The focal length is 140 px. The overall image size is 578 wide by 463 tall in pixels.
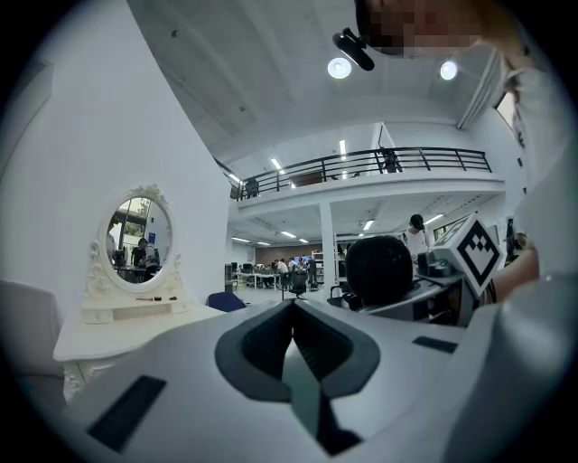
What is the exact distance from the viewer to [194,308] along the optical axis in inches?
30.53

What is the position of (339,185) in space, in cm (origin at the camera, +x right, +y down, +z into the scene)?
(93.1, -87.1, 243.9)

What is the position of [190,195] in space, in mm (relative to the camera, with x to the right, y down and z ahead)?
(-818, -294, 956)

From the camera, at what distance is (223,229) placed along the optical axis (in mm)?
1314

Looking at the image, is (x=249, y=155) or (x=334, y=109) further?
(x=249, y=155)

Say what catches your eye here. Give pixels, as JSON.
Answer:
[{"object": "oval mirror", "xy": [137, 236]}]

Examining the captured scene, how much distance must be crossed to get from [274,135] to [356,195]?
2.91 meters

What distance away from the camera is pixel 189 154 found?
3.051ft

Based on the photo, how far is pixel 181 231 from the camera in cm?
87.8

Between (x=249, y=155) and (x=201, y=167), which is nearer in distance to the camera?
(x=201, y=167)

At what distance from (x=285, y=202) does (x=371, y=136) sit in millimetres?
3603

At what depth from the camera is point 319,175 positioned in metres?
2.86

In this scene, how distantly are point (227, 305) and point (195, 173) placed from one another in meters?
1.21

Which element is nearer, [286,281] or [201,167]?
[201,167]

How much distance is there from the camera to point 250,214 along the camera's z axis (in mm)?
3247

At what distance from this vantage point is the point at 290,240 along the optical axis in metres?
4.93

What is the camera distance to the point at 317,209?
288.0cm

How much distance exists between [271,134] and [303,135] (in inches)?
36.58
